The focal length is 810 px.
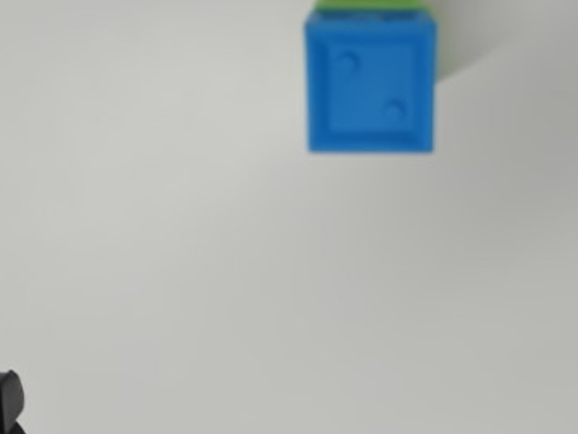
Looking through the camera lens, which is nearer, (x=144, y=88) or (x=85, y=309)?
(x=144, y=88)

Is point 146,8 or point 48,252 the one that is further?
point 48,252

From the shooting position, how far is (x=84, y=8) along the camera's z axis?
43.4 cm

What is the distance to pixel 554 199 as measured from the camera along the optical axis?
44.6 cm

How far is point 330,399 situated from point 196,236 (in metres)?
0.131

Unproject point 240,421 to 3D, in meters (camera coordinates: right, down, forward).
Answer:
(-0.029, 0.127, 0.513)

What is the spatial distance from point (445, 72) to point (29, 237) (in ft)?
0.835

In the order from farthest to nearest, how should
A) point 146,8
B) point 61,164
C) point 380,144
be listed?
point 61,164, point 146,8, point 380,144

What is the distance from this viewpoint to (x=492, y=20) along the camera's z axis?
1.362 ft

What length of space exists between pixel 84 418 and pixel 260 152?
0.206 m

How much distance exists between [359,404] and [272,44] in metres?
0.225

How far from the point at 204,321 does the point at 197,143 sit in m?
0.109

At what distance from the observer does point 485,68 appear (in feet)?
1.391

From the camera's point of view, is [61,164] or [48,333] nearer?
[61,164]

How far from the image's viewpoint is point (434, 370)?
0.489 meters

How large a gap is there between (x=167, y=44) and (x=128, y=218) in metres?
0.103

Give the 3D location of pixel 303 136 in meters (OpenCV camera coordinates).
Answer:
(0.008, -0.044, 0.447)

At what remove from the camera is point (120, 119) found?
0.453 m

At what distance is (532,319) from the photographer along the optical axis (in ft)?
1.549

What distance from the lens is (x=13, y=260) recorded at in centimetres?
48.9

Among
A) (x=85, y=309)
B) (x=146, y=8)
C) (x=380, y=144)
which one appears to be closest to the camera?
(x=380, y=144)

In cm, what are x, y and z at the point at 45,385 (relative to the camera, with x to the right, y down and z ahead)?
(-14.7, 10.2, 51.6)

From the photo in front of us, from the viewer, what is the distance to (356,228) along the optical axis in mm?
463
